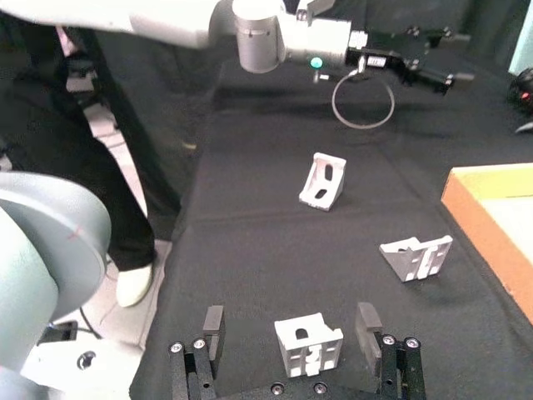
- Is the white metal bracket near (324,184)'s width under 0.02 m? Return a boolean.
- False
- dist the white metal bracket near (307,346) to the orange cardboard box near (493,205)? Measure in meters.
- 0.274 m.
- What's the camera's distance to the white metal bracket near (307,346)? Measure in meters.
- 0.190 m.
